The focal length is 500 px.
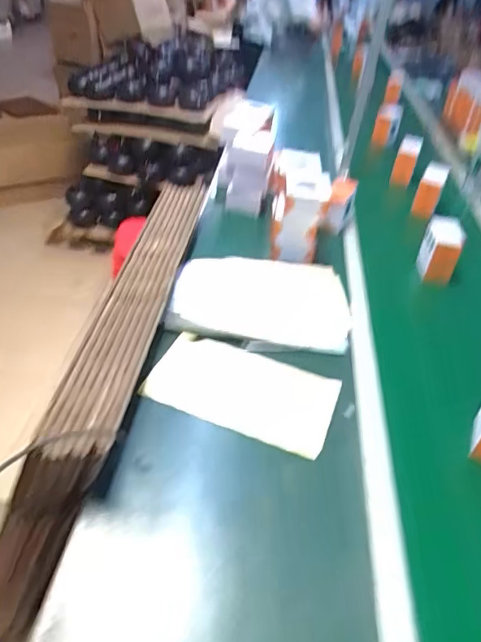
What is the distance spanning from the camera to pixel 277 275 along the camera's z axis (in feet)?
3.60

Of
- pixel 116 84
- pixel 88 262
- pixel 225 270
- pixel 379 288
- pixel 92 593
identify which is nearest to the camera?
pixel 92 593

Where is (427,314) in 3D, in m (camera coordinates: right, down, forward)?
(0.430, -0.016, 1.154)

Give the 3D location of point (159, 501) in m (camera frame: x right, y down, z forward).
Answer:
(-0.115, 0.255, 0.712)

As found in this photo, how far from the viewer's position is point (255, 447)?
0.78 metres

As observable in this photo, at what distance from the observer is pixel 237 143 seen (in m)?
1.33

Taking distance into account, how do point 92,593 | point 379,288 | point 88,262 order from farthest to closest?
point 88,262
point 379,288
point 92,593

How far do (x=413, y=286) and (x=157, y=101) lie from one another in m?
1.25

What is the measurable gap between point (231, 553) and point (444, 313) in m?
0.72

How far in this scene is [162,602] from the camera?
66.6 centimetres

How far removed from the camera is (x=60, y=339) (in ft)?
6.67

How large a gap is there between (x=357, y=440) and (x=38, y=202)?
82.64 inches

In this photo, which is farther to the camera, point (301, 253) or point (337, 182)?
point (337, 182)

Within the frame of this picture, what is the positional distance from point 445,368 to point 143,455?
25.24 inches

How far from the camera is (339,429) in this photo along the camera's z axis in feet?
2.69

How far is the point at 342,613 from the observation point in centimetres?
64.5

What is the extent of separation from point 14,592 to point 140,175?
5.321ft

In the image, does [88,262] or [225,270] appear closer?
[225,270]

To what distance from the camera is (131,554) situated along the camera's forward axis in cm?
68.2

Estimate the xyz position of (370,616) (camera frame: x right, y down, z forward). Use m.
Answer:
(0.166, 0.375, 0.638)

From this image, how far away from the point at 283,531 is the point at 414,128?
66.19 inches

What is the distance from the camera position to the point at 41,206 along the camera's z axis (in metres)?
2.39
